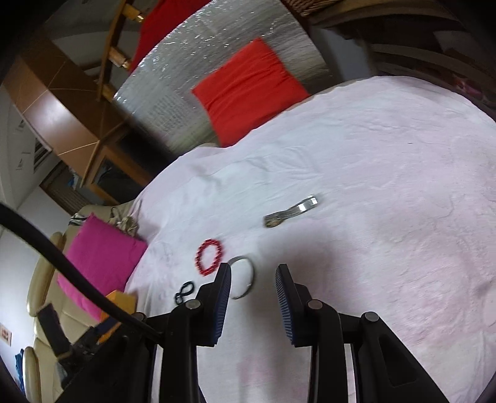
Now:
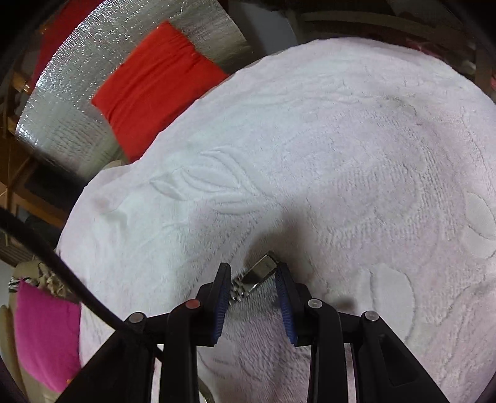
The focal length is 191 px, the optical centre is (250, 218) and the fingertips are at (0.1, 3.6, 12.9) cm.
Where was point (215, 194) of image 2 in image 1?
[291, 170]
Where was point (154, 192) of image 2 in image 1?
[249, 166]
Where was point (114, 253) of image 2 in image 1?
[205, 202]
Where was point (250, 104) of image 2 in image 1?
[321, 123]
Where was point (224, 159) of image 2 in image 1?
[300, 153]
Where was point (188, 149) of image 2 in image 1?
[277, 144]
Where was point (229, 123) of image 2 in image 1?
[306, 132]
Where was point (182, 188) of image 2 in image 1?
[271, 166]
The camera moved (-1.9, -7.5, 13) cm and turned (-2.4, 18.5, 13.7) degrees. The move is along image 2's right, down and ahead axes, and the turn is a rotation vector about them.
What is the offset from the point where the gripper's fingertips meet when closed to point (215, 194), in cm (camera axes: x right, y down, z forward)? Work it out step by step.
Same point in image 1: (291, 170)
Lens distortion: too large to triangulate
Depth ~ 18.2 cm
Right of the camera = (x - centre x) * depth / focal length = (215 - 250) * 18.2 / 191 = -3.3 cm
Down from the camera = (y - centre y) * depth / focal length = (194 - 218) * 18.2 / 191 = -2.3 cm
Offset = (right, down, depth) - fingertips = (-3.3, -2.3, 18.2) - (0.1, 3.6, 12.9) = (-3.4, -5.9, 5.3) cm
Would closing now pinch that exact spot? no
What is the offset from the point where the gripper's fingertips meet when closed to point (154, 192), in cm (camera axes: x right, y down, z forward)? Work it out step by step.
Same point in image 1: (249, 166)
Lens distortion: large, but it mostly cancels out here
With the camera's turn undone = (249, 166) rotated by (2.4, -18.5, -13.7) degrees = (170, 163)
Parallax in y = 163 - 192 = -29 px
Pixels from centre = 163 - 218 = -55 px
Depth = (focal length * move down - pixels from centre * move ahead) / parallax = (191 * (-7.5) - (-55) * 13) / (-29) = (-1432.5 - (-715)) / (-29) = -717.5 / (-29) = 24.7 cm
Right of the camera ~ -13.8 cm
Down from the camera ~ -3.6 cm
Offset = (right, down, depth) - fingertips = (-13.8, -3.6, 24.7) - (0.1, 3.6, 12.9) = (-13.9, -7.2, 11.8) cm
Would closing now pinch that exact spot? no
